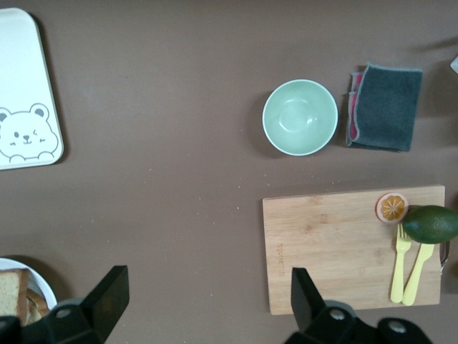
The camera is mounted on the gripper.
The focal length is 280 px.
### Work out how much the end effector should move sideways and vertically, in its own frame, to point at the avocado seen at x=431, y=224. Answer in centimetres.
right by 33.9 centimetres / down by 5.6 centimetres

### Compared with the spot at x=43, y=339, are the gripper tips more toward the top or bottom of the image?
top

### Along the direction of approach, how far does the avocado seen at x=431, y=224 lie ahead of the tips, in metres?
0.275 metres

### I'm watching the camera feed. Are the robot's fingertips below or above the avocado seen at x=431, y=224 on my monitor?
below

